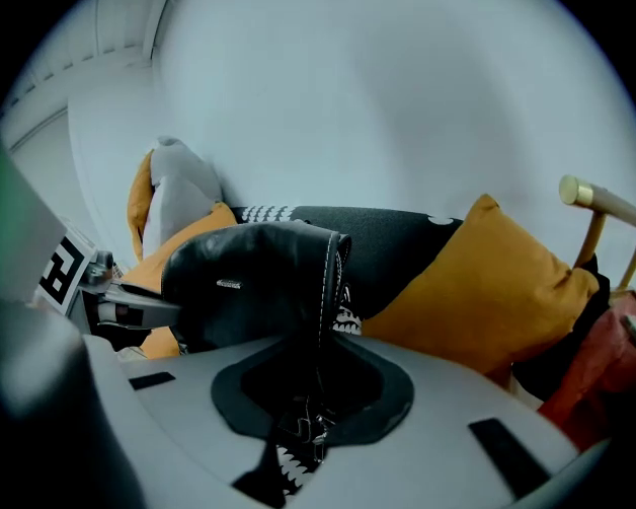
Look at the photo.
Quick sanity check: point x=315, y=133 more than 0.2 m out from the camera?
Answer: yes
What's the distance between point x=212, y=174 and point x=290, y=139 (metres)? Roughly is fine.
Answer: 0.50 m
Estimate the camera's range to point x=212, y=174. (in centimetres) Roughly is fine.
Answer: 60 cm
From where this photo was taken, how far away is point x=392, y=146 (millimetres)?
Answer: 239 mm
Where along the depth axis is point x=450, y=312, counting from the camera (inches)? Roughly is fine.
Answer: 5 in
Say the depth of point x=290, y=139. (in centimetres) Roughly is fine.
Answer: 35 cm
